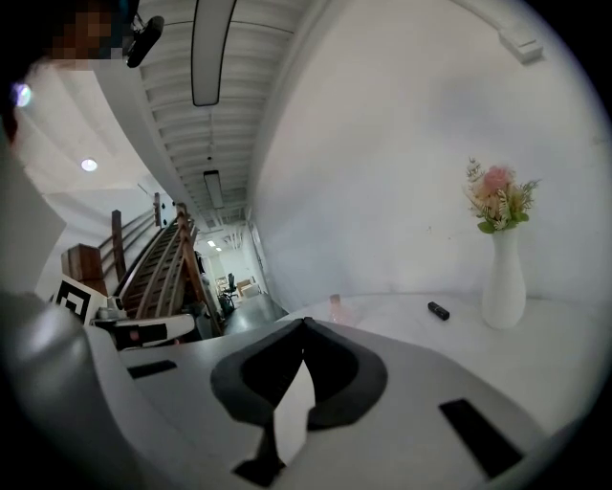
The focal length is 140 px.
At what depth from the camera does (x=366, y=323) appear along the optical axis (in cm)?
38.1

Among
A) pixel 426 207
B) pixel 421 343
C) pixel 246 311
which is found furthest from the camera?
pixel 246 311

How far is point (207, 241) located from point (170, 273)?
250.8 centimetres

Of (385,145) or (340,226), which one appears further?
(340,226)

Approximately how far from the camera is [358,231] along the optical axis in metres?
0.626

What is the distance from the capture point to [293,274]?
5.013ft

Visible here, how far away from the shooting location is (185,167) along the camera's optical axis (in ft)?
5.073

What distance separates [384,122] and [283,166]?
0.878 meters

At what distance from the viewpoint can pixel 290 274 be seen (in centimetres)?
161.8

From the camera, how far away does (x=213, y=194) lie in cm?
200.2

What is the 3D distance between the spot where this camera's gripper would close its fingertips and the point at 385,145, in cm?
57.3

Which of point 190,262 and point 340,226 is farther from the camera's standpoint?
point 190,262

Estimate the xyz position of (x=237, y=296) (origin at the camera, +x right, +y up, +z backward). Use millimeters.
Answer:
(-1961, -1428, -3908)

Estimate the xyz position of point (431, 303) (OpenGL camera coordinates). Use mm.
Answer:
(350, -155, -308)

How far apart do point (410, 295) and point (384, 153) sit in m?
0.503

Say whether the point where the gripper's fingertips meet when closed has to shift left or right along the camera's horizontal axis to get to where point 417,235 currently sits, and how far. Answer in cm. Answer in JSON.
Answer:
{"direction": "right", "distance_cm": 37.5}

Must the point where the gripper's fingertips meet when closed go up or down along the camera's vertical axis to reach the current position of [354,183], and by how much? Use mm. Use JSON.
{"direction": "up", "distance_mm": 327}

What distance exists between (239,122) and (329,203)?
1.540 meters

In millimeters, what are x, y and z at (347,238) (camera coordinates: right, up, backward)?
(212, 43, -698)

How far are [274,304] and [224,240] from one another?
7.375ft

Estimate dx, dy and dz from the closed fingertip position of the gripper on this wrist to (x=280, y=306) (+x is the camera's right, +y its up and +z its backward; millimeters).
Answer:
(-459, -1099, -2573)

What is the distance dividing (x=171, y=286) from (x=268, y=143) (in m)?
1.934

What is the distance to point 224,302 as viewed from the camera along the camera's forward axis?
303.2cm

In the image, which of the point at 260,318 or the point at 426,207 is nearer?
the point at 426,207

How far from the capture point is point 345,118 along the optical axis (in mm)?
484

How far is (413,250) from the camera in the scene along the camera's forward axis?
0.425 meters

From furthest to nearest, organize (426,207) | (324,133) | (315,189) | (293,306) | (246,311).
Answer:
1. (246,311)
2. (293,306)
3. (315,189)
4. (324,133)
5. (426,207)
